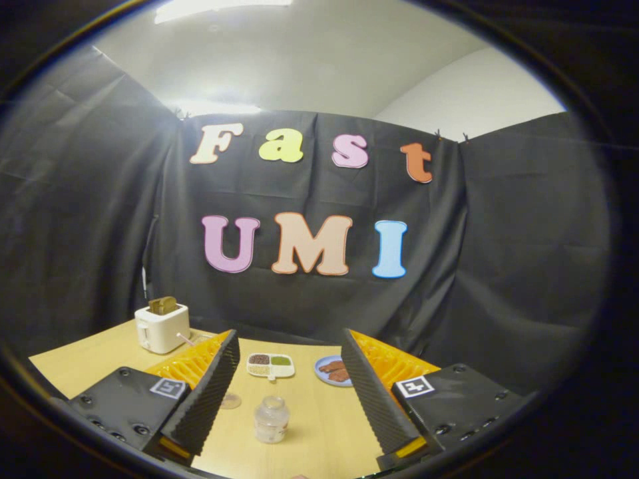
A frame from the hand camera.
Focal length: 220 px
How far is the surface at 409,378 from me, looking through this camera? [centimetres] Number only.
7.7
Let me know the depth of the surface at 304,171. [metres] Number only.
1.064
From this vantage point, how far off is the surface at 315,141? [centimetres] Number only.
110.1
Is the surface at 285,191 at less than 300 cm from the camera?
yes
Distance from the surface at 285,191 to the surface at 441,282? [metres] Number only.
0.920
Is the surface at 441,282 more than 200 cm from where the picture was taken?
no
